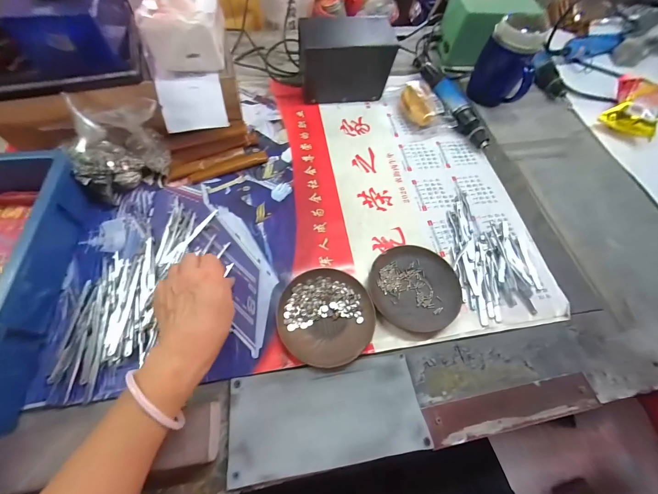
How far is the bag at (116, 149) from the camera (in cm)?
39.4
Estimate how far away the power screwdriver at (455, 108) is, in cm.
52.9
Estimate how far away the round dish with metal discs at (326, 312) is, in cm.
34.6
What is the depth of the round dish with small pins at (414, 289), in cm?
37.1
